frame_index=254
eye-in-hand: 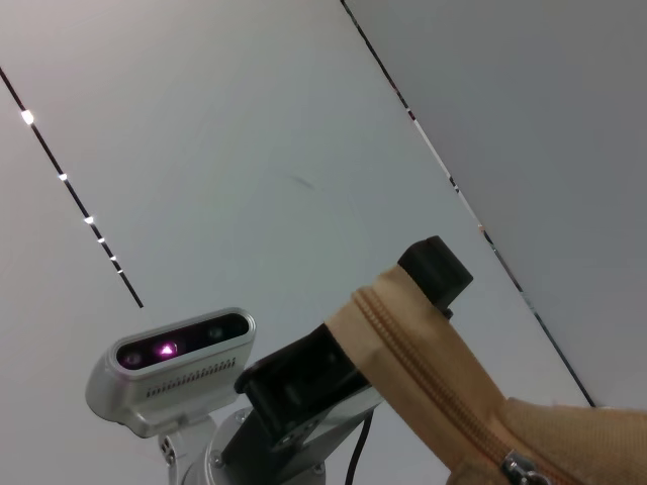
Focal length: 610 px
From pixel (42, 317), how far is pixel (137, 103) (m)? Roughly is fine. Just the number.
0.27
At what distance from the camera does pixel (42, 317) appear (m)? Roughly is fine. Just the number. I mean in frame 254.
0.68
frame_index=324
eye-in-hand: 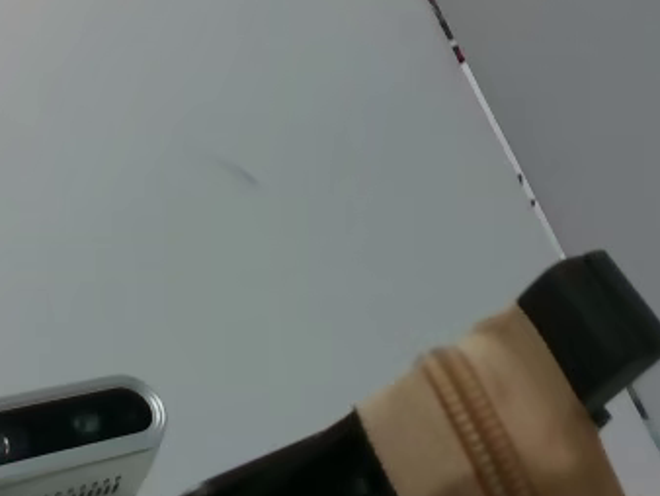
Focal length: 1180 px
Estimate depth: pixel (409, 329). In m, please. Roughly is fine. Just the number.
0.76
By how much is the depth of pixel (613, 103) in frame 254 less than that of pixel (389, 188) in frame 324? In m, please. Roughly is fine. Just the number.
0.20
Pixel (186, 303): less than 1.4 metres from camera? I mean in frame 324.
yes
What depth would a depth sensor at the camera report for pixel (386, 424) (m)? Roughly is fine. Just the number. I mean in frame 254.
0.74
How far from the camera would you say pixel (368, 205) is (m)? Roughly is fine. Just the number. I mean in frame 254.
0.77
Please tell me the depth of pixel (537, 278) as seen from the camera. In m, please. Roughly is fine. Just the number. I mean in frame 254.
0.77
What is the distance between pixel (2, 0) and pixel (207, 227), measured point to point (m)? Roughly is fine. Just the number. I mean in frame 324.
0.19
